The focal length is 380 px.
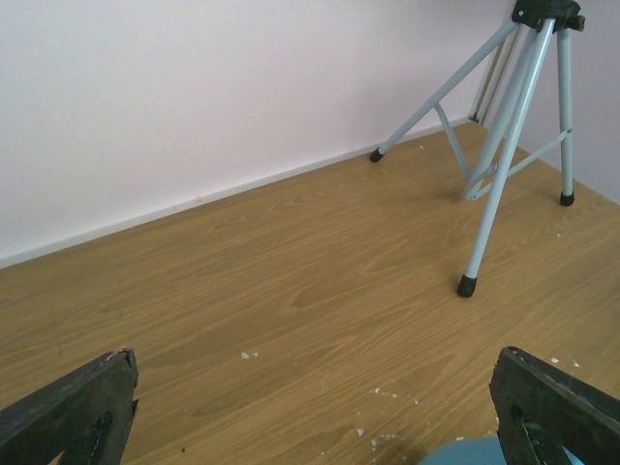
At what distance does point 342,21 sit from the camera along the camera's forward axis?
1.777 ft

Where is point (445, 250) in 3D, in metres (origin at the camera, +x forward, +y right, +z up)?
(0.526, 0.189, -0.019)

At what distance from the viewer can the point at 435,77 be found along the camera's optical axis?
2.343 ft

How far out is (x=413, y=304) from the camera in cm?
46.0

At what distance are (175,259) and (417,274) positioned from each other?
314mm

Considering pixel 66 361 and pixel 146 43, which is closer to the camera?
pixel 66 361

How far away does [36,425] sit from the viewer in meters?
0.063

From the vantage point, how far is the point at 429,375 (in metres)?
0.396

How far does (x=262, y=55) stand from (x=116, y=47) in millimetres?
180

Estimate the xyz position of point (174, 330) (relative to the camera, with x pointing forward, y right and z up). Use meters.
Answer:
(0.420, -0.148, -0.105)

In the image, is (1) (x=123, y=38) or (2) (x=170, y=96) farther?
(2) (x=170, y=96)

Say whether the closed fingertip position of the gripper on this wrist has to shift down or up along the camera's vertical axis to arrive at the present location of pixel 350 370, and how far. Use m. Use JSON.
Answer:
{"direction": "down", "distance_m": 0.106}

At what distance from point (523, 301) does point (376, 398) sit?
234 mm

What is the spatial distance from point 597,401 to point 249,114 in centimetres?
55.1

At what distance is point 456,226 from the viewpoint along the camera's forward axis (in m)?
0.563

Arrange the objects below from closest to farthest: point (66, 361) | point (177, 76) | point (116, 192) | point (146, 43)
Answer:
point (66, 361), point (146, 43), point (177, 76), point (116, 192)

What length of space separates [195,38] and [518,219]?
521 mm

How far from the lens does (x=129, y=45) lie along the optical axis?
42.0cm

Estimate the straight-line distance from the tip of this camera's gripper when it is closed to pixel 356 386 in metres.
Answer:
0.316

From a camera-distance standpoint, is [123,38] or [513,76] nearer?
[123,38]

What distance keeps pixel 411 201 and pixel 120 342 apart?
44.5 cm

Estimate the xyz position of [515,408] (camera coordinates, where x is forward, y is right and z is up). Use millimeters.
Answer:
(84, 46, -38)

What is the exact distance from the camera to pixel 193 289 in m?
0.462

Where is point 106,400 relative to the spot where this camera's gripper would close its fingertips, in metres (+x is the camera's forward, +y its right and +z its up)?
(-0.014, -0.045, -0.001)

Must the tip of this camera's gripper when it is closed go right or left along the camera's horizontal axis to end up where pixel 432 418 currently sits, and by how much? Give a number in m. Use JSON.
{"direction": "right", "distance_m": 0.119}

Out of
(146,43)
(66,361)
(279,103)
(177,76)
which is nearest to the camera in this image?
(66,361)

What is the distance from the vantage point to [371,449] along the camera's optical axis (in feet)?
1.127
